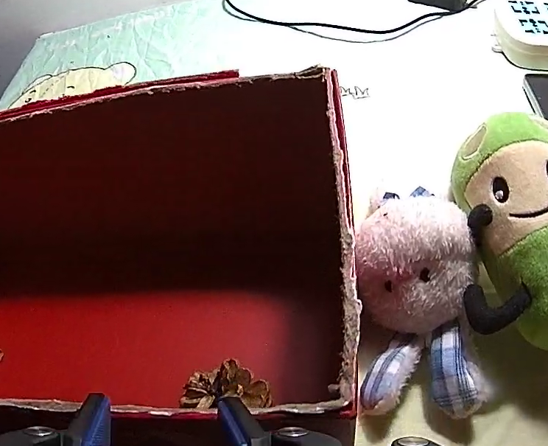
measured depth of the surface at (78, 70) (inches): 21.0
nearer to lens (the surface at (132, 118) / the surface at (136, 276)): surface at (132, 118)
the surface at (15, 312) z distance from camera (inches): 13.4
the surface at (132, 118) ↔ the surface at (311, 323) distance (inches): 5.9
distance from the surface at (157, 217) to the surface at (78, 70) (inches): 10.9
the surface at (300, 253) depth value (inches): 13.5
measured depth of the surface at (311, 323) (inches): 12.2
depth of the surface at (157, 217) (inches): 13.5
